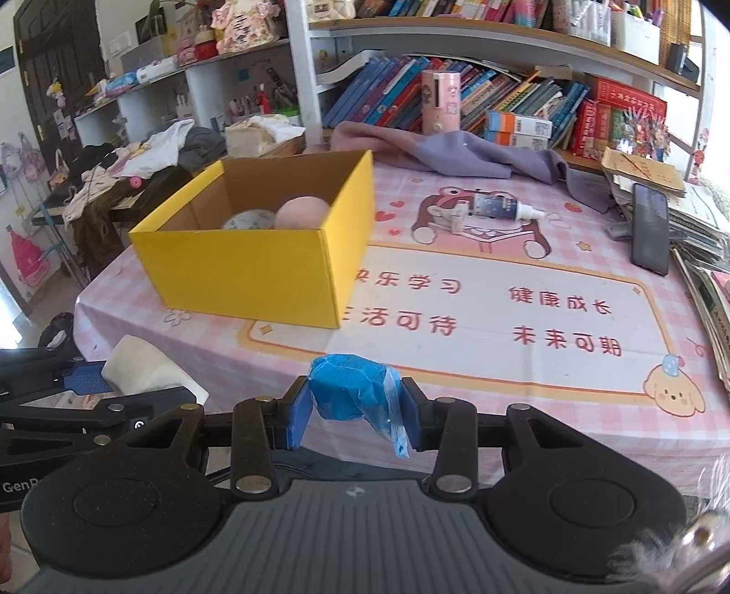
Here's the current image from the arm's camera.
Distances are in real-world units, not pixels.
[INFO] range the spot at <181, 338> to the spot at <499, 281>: 0.380 m
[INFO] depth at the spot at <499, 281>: 0.381 m
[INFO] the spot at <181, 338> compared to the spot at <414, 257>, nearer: the spot at <181, 338>
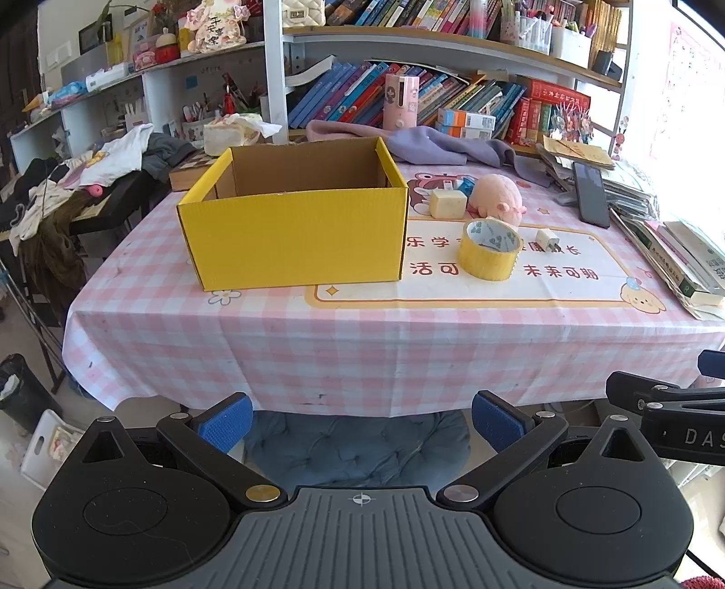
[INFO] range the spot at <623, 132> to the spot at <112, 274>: 1.235 m
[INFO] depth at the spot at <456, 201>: 0.495 m
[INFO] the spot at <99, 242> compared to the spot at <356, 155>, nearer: the spot at <356, 155>
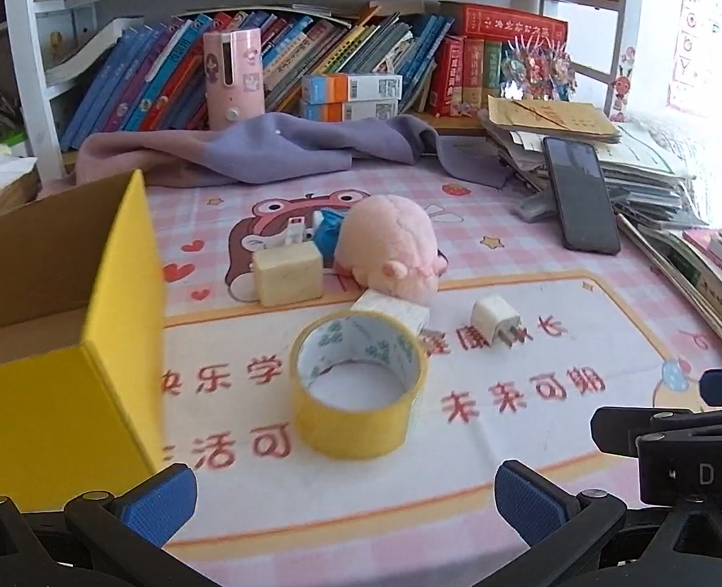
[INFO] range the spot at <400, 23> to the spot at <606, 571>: 0.777 m
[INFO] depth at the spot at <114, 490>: 0.217 m
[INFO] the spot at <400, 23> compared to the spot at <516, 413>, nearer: the spot at <516, 413>
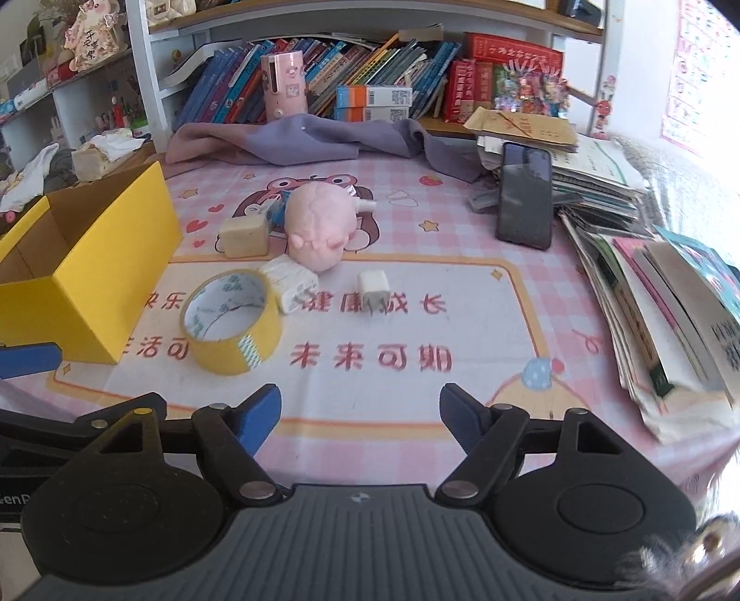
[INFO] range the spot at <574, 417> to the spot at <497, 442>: 0.028 m
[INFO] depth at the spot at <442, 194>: 0.479 m
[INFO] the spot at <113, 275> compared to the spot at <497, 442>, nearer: the spot at <497, 442>
